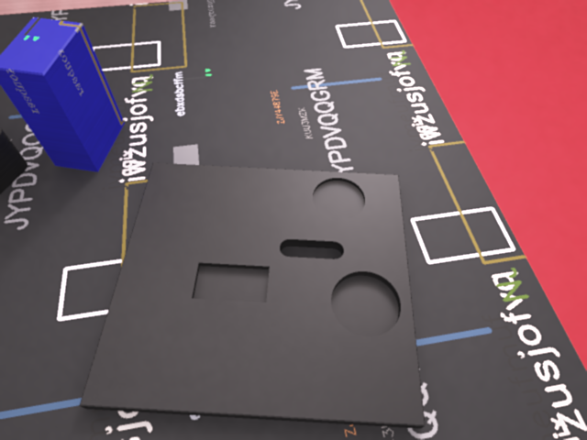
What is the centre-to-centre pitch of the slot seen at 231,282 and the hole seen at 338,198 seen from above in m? 0.087 m
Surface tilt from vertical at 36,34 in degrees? 90 deg
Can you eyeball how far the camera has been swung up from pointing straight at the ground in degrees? 33 deg
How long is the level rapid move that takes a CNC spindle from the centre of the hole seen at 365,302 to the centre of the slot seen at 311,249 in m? 0.044 m
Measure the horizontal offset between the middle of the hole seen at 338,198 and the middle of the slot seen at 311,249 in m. 0.041 m
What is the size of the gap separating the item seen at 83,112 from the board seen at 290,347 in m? 0.037 m
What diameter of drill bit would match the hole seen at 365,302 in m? 0.038 m
